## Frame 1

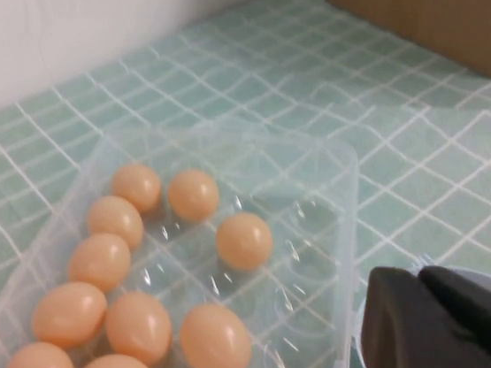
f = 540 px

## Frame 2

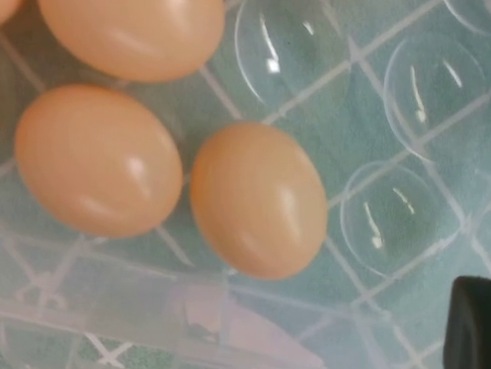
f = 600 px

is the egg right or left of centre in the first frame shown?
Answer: left
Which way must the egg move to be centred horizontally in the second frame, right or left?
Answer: right
